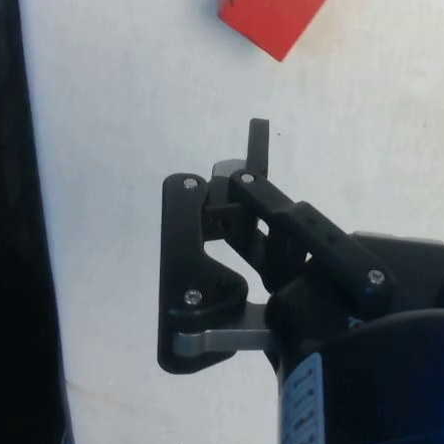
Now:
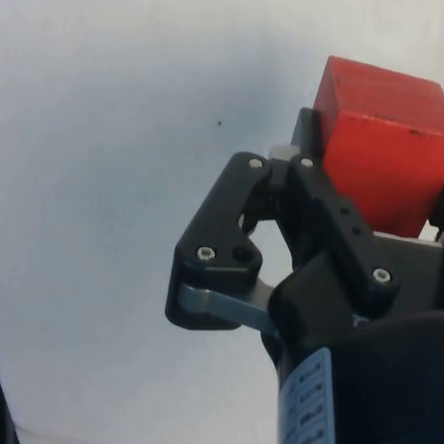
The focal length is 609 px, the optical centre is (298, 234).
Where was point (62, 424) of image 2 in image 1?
[107, 381]
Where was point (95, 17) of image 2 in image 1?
[197, 51]
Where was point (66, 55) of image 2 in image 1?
[169, 78]
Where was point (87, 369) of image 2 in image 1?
[138, 333]
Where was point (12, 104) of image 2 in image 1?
[119, 113]
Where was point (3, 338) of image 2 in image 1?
[72, 302]
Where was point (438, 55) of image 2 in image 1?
out of view
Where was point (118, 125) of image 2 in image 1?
[199, 134]
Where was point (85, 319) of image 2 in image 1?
[144, 290]
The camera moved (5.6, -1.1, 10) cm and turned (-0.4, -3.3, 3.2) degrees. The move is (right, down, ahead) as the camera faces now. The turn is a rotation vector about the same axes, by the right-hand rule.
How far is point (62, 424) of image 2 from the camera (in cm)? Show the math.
Match in image 1: (107, 381)
Lens distortion: small
With the camera's turn undone = (107, 381) rotated by (0.4, 3.3, -3.2) degrees = (153, 384)
Shift in x = 153 − 62 = 91 px
Pixels from centre = 153 − 298 = -145 px
Depth = (focal length × move right − pixels from centre × move ahead) / shift = (609 × 5.6 − (-145) × 10) / 91 = (3410.4 − (-1450)) / 91 = 4860.4 / 91 = 53.4 cm
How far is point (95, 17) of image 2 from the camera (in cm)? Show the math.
Match in image 1: (197, 51)
Lens distortion: small
With the camera's turn undone = (197, 51) rotated by (0.4, 3.3, -3.2) degrees = (222, 53)
Shift in x = 222 − 95 = 127 px
Pixels from centre = 222 − 298 = -76 px
Depth = (focal length × move right − pixels from centre × move ahead) / shift = (609 × 5.6 − (-76) × 10) / 127 = (3410.4 − (-760)) / 127 = 4170.4 / 127 = 32.8 cm
